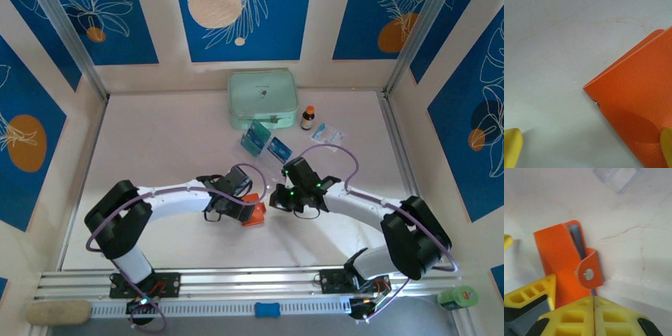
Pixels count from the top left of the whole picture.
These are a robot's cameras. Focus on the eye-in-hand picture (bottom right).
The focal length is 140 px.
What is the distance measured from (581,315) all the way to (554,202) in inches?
4.95

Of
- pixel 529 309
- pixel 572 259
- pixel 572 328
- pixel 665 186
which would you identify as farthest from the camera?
pixel 572 259

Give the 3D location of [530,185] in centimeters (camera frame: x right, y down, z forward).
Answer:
(-7.0, -8.1, 17.2)

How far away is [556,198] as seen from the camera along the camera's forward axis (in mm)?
152

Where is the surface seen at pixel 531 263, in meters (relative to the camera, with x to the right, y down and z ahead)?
(-0.087, 0.018, 0.215)

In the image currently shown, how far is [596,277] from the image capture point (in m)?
0.131

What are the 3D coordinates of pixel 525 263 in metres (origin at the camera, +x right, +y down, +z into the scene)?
(-0.100, 0.019, 0.225)

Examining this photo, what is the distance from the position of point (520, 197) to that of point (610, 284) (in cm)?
16.4

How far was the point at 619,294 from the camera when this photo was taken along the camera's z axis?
135mm

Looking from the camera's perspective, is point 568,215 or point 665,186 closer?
point 665,186

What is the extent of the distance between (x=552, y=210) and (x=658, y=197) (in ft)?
0.362

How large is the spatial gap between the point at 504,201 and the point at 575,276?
0.566 feet

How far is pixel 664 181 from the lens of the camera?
0.092m

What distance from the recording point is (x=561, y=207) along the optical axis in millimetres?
151

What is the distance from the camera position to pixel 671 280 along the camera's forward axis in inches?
4.07

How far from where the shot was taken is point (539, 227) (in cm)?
18.2

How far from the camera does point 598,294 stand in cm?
14.9

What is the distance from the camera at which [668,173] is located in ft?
0.292

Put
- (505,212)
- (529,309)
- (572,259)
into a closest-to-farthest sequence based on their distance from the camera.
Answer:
1. (529,309)
2. (572,259)
3. (505,212)

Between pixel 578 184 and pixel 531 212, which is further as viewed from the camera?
pixel 531 212

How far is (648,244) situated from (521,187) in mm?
173

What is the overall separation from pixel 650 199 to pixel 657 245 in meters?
0.034
